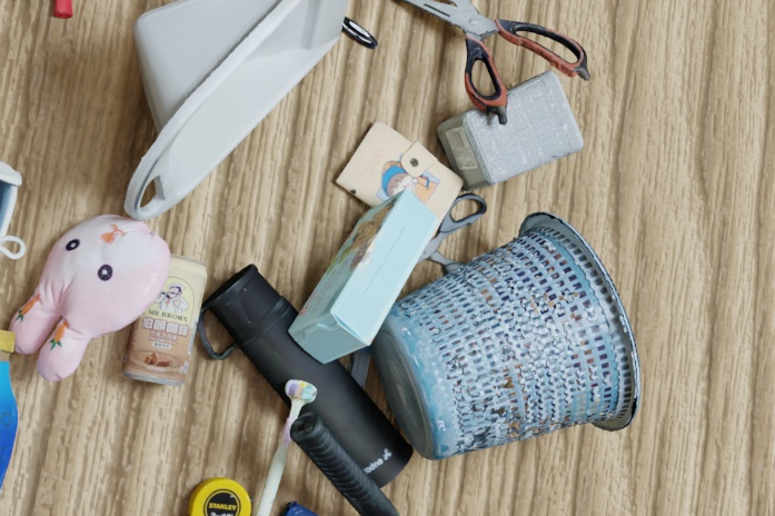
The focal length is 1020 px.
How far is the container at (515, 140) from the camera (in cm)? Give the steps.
Edge pixels: (447, 158), (570, 107)
Actual size parallel to the image plane ≈ 13.9 cm
Size in the image = √((570 − 447)² + (158 − 107)²) = 133 px
Depth = focal length × actual size / size in the image = 1020 × 13.9 / 133 = 106.6 cm
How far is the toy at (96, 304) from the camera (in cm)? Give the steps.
Edge pixels: (19, 353), (147, 226)
Actual size parallel to the image plane ≈ 15.9 cm
Size in the image = √((147 − 19)² + (353 − 226)²) = 180 px
Depth = focal length × actual size / size in the image = 1020 × 15.9 / 180 = 90.1 cm
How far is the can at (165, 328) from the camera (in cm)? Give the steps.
Edge pixels: (184, 257), (151, 383)
Actual size parallel to the image plane ≈ 11.9 cm
Size in the image = √((184 − 151)² + (383 − 257)²) = 130 px
Depth = focal length × actual size / size in the image = 1020 × 11.9 / 130 = 93.4 cm
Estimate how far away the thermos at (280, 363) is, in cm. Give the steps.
Edge pixels: (213, 292), (394, 479)
Actual size parallel to the image plane ≈ 25.0 cm
Size in the image = √((394 − 213)² + (479 − 292)²) = 260 px
Depth = focal length × actual size / size in the image = 1020 × 25.0 / 260 = 98.1 cm
